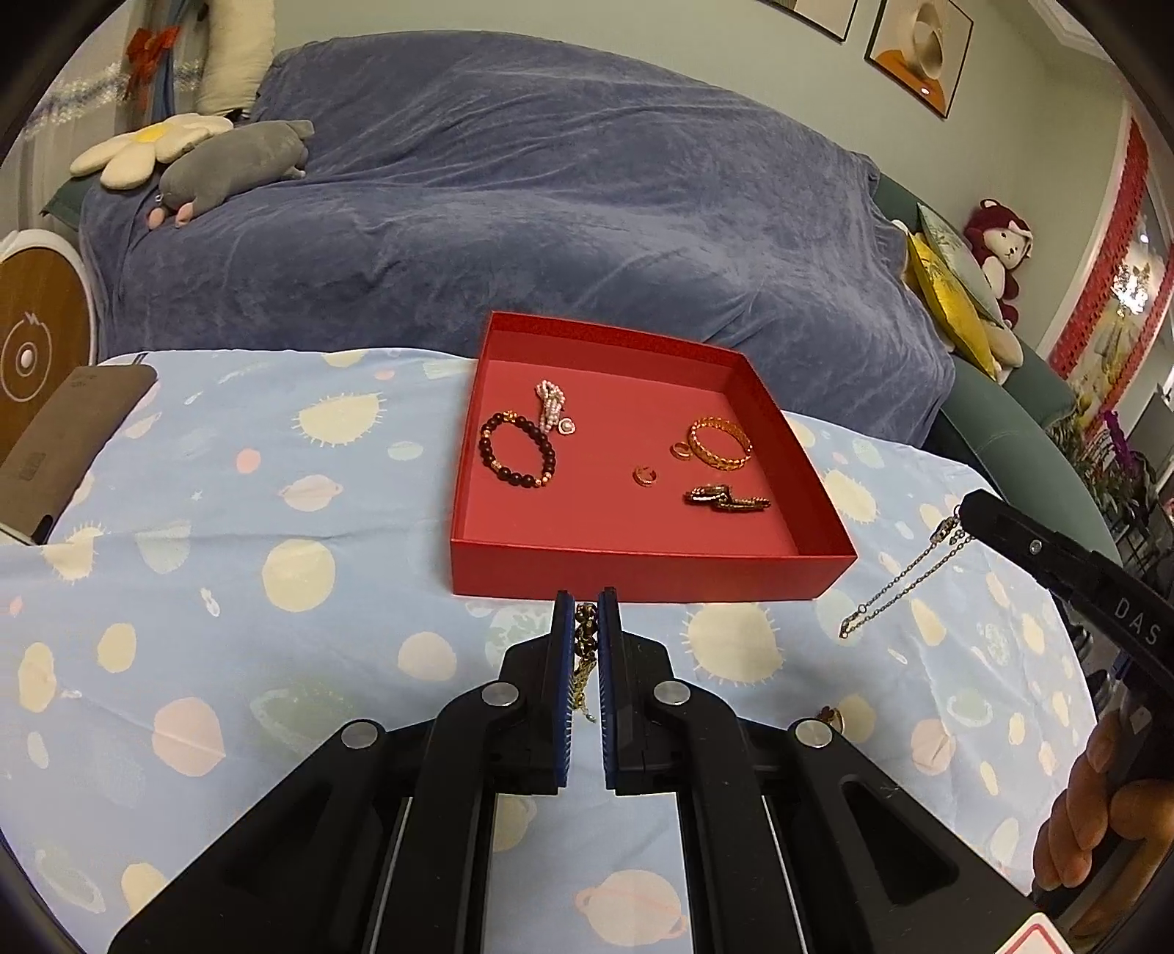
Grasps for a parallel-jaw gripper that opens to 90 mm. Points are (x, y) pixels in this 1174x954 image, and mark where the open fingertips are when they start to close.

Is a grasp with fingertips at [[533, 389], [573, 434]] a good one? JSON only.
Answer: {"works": false, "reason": "slips"}

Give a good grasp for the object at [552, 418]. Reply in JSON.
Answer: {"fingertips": [[521, 407], [586, 411]]}

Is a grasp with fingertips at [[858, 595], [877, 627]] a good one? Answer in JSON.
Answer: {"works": true}

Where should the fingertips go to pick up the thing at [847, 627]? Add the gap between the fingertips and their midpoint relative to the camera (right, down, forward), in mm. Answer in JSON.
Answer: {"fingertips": [[855, 593], [878, 630]], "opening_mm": 35, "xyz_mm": [205, 87, 283]}

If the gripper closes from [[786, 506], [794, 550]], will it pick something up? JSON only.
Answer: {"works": false, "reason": "misses"}

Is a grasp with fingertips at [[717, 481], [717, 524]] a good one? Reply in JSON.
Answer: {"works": true}

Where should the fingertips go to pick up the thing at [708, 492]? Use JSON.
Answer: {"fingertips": [[718, 482], [723, 525]]}

